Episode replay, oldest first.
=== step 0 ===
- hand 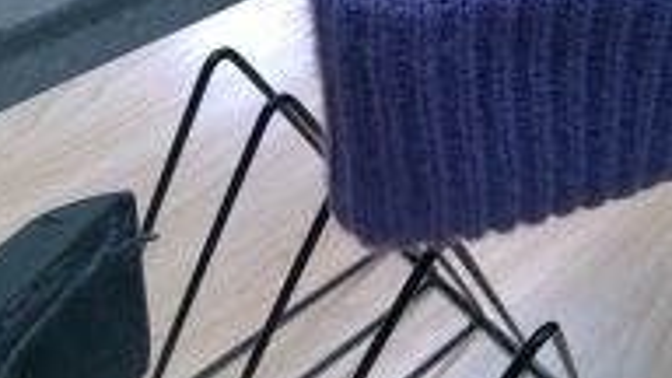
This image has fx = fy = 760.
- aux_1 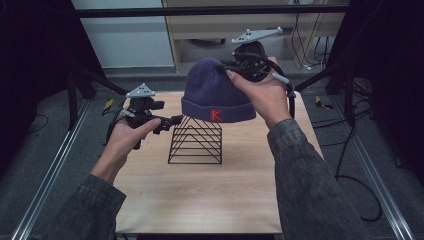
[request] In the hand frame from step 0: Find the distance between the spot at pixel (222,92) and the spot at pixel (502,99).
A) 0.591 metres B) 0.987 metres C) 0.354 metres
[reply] C) 0.354 metres
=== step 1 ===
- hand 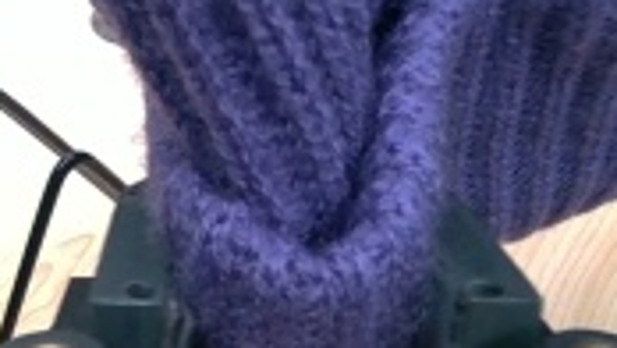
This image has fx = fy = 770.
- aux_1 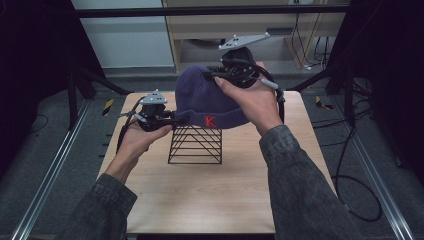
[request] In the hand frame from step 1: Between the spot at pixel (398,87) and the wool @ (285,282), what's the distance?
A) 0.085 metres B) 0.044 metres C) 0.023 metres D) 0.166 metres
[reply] C) 0.023 metres
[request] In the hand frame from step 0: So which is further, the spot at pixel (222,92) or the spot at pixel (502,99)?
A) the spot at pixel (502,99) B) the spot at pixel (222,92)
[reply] B) the spot at pixel (222,92)
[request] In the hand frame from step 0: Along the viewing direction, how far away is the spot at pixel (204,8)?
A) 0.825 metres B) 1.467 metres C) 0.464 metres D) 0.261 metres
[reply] B) 1.467 metres
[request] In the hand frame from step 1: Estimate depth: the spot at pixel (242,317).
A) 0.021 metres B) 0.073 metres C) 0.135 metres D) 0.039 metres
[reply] B) 0.073 metres
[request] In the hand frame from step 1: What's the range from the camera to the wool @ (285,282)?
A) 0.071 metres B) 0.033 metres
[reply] A) 0.071 metres
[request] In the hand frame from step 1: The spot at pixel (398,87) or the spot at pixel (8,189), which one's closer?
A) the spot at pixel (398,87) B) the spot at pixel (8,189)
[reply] A) the spot at pixel (398,87)
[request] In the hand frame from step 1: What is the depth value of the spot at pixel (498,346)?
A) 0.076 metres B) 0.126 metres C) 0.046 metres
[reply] A) 0.076 metres
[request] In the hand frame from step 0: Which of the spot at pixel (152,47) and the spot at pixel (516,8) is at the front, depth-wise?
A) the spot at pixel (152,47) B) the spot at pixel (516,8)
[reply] B) the spot at pixel (516,8)
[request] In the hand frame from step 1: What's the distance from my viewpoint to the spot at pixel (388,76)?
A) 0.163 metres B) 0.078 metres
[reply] B) 0.078 metres
